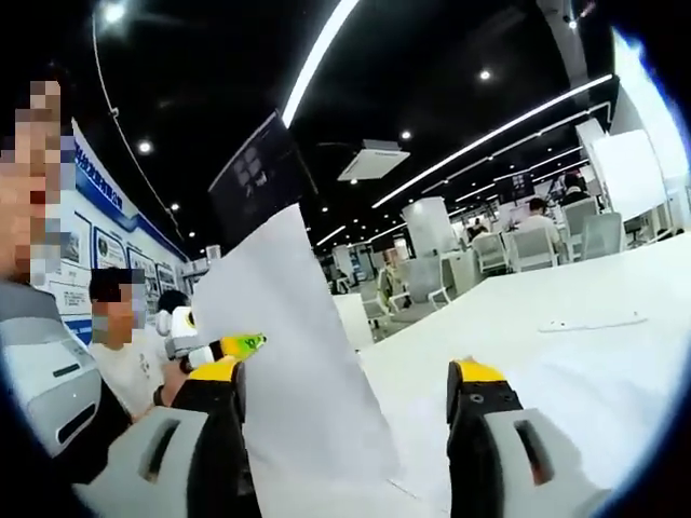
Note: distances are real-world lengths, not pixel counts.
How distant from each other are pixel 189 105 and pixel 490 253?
14.472ft

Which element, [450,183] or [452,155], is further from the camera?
[450,183]

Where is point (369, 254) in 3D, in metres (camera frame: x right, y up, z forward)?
(0.546, 0.183, 5.162)

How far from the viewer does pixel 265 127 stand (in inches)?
26.78

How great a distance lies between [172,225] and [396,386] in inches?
188.99

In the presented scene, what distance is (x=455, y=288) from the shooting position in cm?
351.4

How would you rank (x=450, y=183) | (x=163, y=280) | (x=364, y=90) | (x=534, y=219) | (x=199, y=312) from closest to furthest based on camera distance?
(x=199, y=312)
(x=534, y=219)
(x=364, y=90)
(x=163, y=280)
(x=450, y=183)

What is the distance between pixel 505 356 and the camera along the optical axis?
325 millimetres

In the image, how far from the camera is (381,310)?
2542 millimetres

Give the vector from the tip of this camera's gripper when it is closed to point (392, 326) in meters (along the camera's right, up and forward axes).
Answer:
(0.473, -0.613, 2.134)

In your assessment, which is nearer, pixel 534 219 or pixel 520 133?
pixel 534 219

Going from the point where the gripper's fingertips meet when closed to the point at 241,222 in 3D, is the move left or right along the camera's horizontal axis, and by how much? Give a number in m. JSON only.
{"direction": "left", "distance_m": 0.464}

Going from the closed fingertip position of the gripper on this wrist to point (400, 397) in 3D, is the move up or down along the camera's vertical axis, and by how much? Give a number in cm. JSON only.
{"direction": "down", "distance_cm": 18.5}

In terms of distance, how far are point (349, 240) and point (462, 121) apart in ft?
11.444

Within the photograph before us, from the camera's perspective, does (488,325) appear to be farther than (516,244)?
No

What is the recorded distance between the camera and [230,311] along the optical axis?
23.0 centimetres

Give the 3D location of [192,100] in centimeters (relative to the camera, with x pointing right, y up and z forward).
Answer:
(-153.2, 161.6, 143.7)

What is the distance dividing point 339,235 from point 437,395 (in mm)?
4906

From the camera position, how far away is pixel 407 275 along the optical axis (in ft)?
9.138

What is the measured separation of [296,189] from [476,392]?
29.42 inches

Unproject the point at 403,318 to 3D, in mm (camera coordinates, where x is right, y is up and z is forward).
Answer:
(561, -555, 2124)

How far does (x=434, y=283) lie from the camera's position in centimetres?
237.0

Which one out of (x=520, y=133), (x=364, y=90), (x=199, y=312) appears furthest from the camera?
(x=520, y=133)

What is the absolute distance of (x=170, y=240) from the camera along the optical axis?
11.126 feet

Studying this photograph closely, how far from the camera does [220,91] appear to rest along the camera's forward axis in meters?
1.503

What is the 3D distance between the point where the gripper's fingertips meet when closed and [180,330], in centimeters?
25.5

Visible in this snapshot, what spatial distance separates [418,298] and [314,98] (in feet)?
8.510
